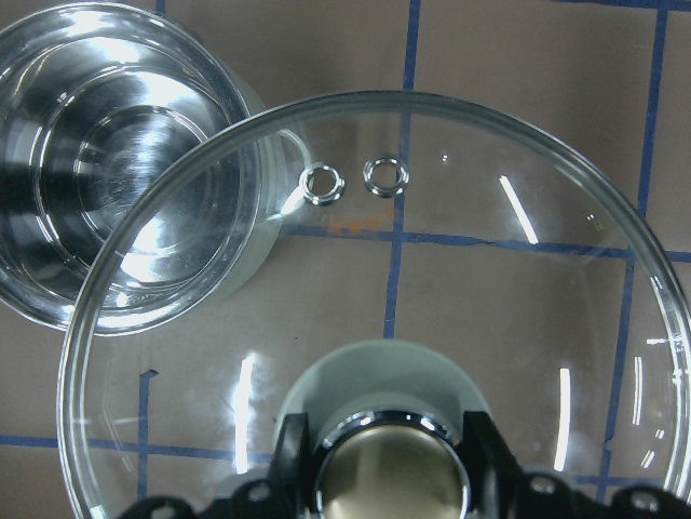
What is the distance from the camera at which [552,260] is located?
0.484 metres

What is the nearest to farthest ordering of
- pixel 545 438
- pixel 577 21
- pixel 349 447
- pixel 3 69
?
pixel 349 447, pixel 3 69, pixel 577 21, pixel 545 438

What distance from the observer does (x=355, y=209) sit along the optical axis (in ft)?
1.568

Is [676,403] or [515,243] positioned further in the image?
[515,243]

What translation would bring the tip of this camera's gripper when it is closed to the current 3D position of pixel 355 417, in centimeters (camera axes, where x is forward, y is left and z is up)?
(-2.7, 1.0, 1.7)

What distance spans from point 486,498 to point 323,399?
5.2cm

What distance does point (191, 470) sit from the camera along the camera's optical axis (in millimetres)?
472

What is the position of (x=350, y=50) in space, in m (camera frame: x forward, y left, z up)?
(0.472, 0.002, 0.195)

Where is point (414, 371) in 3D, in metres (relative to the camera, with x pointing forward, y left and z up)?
(0.150, -0.019, -0.035)

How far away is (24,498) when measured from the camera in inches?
20.34

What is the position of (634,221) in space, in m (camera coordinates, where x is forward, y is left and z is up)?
(0.187, -0.106, 0.013)

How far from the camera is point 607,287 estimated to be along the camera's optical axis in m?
0.485

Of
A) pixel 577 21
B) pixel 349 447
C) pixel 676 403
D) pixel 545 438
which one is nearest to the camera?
pixel 349 447

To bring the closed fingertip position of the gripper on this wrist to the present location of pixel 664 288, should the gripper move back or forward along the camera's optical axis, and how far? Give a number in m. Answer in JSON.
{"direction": "forward", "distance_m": 0.029}

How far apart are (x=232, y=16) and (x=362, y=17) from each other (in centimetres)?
12.2

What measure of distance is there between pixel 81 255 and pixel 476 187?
356 millimetres

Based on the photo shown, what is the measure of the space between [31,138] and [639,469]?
647 millimetres

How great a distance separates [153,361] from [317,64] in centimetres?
31.8

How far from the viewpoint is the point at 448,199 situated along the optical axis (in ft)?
1.534

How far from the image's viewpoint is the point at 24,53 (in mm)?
361

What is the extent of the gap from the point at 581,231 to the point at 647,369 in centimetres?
15.5

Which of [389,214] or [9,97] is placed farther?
[389,214]

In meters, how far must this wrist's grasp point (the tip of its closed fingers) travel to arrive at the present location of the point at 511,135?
0.122

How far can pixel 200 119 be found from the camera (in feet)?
1.441

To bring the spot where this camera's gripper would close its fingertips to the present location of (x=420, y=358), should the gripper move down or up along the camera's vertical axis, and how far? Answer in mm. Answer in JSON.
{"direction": "up", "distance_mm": 29}

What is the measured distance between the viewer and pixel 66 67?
0.391m

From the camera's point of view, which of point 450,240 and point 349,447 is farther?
point 450,240
